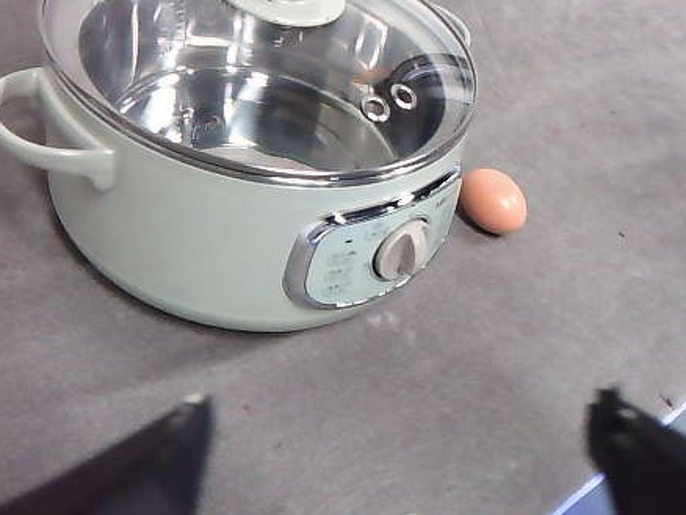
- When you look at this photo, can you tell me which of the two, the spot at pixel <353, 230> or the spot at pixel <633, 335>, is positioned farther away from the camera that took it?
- It's the spot at pixel <633, 335>.
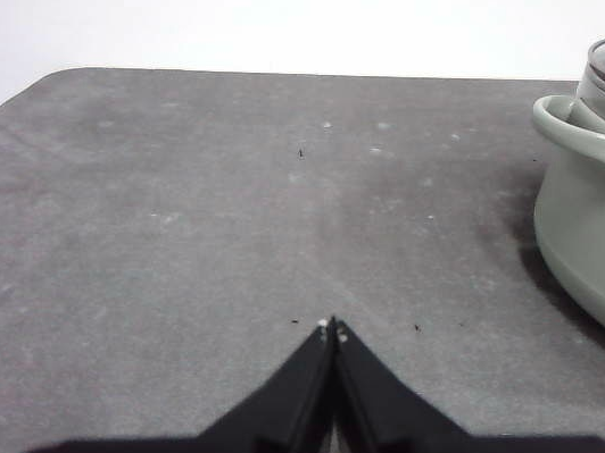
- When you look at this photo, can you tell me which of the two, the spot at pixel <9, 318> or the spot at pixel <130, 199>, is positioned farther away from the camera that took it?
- It's the spot at pixel <130, 199>.
